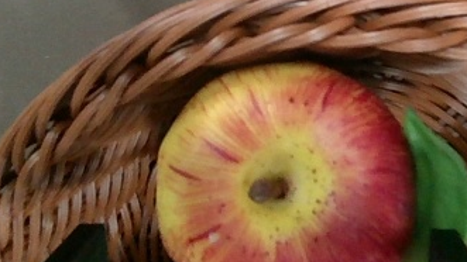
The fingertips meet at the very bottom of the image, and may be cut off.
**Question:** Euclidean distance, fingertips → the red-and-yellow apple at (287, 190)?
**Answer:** Roughly 41mm.

